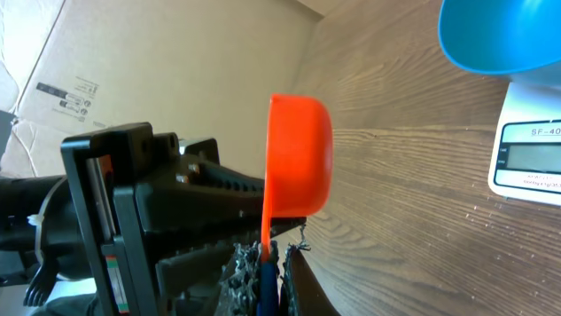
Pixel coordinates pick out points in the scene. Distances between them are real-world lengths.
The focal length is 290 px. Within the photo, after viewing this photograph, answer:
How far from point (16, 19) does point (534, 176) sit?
989mm

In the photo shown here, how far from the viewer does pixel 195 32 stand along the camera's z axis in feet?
2.644

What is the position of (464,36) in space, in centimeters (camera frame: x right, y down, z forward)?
(15.8, -10.4, 24.6)

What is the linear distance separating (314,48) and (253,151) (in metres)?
0.371

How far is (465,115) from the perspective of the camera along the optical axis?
1.043ft

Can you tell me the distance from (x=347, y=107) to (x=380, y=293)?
1.118ft

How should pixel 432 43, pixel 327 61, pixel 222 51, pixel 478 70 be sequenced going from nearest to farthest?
pixel 478 70
pixel 432 43
pixel 327 61
pixel 222 51

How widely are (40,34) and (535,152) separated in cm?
95.3

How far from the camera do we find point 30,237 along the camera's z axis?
0.131 m

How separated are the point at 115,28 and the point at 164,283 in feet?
2.680

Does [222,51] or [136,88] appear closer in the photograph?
[136,88]

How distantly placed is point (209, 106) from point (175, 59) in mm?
159

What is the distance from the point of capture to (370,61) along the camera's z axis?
1.795 feet

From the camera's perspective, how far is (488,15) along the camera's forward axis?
0.830ft

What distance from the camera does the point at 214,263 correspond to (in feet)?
0.445

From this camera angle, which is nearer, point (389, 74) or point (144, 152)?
point (144, 152)

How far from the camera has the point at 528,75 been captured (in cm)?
18.2

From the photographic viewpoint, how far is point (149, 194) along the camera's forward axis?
0.396 ft

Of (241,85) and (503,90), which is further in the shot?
(241,85)

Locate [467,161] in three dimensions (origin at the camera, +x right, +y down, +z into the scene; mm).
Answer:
(194, 3, 299)

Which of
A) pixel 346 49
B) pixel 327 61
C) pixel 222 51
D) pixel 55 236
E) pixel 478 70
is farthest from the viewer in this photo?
pixel 222 51

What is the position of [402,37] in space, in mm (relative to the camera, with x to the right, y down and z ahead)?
(202, -198, 473)

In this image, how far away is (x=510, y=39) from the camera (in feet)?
0.813
